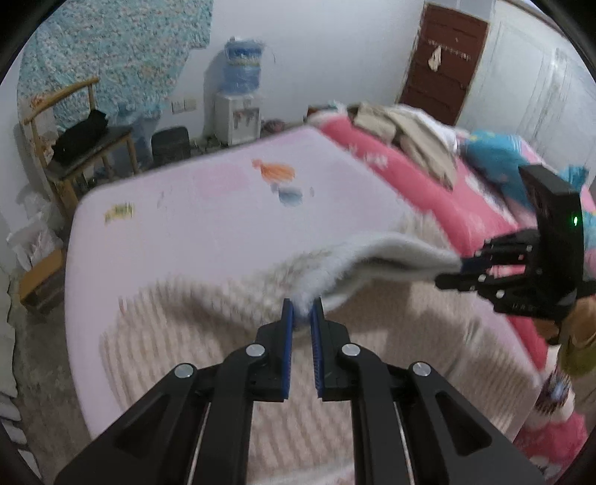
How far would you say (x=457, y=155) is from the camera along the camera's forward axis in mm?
761

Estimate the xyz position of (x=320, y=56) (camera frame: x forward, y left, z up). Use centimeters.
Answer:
(137.4, -18.7, 159.8)

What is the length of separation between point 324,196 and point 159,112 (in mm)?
1441

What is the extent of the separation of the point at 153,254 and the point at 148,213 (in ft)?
0.298

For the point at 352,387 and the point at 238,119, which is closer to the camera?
the point at 352,387

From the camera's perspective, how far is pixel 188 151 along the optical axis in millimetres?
1253

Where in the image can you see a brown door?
(443, 63)

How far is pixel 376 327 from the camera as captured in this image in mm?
234

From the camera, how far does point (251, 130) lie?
1.501m

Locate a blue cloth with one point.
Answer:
(495, 157)

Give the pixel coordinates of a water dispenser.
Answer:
(238, 108)

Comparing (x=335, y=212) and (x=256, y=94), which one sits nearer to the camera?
(x=335, y=212)

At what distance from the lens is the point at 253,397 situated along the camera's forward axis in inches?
2.70

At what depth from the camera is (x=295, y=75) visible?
4.684 ft

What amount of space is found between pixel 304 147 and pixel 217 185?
0.225 meters

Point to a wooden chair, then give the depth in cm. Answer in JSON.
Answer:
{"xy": [117, 137], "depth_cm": 62.7}

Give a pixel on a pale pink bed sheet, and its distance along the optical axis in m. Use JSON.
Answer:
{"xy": [186, 216], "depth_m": 0.318}

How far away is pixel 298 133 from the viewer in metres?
0.519

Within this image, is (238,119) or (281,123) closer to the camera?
(238,119)

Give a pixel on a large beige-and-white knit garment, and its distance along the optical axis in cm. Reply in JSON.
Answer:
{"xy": [194, 328], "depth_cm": 19.1}

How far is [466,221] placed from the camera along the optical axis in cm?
38.9

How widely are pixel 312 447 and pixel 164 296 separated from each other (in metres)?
0.196

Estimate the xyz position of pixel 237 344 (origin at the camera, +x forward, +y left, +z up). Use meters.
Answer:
(0.189, 0.055, -0.084)
